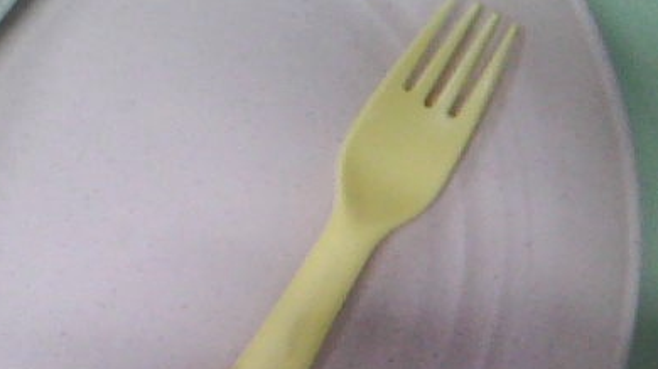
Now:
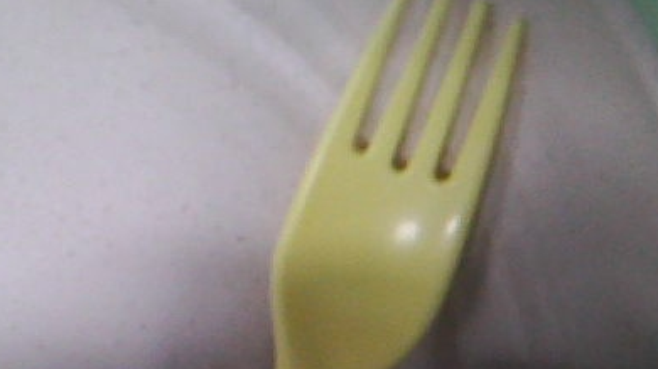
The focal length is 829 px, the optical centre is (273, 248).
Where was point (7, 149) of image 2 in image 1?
[207, 52]
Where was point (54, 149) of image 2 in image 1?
[235, 58]
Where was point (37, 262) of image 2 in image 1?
[208, 123]
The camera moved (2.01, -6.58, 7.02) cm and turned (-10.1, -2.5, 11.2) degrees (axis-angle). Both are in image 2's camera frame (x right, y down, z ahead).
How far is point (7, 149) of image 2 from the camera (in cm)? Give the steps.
Match in image 1: (207, 52)
Lens distortion: small
Corrected for the turn = (207, 52) rotated by (10.1, 2.5, -11.2) degrees = (187, -94)
Parallax in y = -94 - 149 = -243 px
Pixels from centre = -94 - 248 = -342 px
Depth = (focal length × move down - pixels from centre × move ahead) / parallax = (829 × (-6.58) - (-342) × 7.02) / (-243) = (-5454.82 - (-2400.84)) / (-243) = -3053.98 / (-243) = 12.6 cm
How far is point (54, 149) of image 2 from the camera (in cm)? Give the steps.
Match in image 1: (235, 58)
Lens distortion: small
Corrected for the turn = (235, 58) rotated by (10.1, 2.5, -11.2) degrees = (217, -94)
Parallax in y = -94 - 149 = -243 px
Pixels from centre = -94 - 248 = -342 px
Depth = (focal length × move down - pixels from centre × move ahead) / parallax = (829 × (-6.58) - (-342) × 7.02) / (-243) = (-5454.82 - (-2400.84)) / (-243) = -3053.98 / (-243) = 12.6 cm
